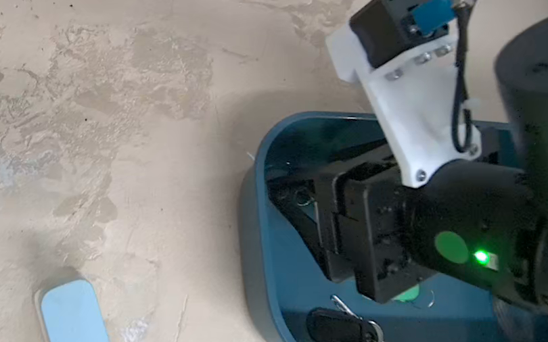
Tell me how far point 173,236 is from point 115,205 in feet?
0.161

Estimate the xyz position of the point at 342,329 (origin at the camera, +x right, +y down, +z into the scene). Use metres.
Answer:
(0.039, 0.097, 0.341)

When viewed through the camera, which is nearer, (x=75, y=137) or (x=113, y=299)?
(x=113, y=299)

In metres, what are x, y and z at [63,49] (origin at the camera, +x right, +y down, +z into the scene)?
(-0.174, -0.097, 0.353)

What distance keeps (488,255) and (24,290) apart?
0.856 feet

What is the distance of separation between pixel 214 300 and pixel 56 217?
129 millimetres

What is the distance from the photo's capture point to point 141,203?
0.339 metres

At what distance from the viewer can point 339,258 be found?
0.979 ft

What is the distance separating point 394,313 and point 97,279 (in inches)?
8.63

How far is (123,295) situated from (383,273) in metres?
0.164

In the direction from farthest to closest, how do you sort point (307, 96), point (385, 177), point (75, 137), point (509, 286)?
point (307, 96) → point (75, 137) → point (385, 177) → point (509, 286)

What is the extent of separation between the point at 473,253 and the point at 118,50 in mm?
279

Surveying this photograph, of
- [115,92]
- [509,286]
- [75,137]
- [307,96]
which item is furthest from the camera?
[307,96]

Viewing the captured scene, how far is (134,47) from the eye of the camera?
38.0cm

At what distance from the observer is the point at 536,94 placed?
0.593 ft

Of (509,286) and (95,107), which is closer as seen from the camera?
(509,286)

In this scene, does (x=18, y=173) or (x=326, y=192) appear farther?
(x=18, y=173)

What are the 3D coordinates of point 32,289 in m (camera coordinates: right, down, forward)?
(-0.164, 0.080, 0.288)

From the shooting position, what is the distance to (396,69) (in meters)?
0.259

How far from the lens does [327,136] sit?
346mm

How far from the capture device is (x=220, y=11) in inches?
16.81

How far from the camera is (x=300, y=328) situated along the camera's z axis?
0.355m

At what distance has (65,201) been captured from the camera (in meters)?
0.315
